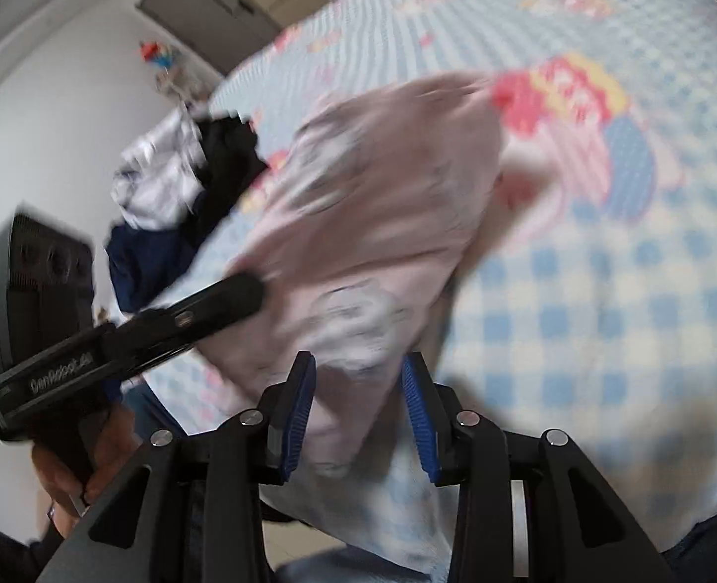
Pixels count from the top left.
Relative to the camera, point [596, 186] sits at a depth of 4.7 in.
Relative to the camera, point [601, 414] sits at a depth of 3.4 in.
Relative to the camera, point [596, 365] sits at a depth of 3.7 in.
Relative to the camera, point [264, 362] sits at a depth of 5.1 in.
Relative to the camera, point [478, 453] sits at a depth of 2.5 in.
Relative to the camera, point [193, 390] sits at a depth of 10.2 in.
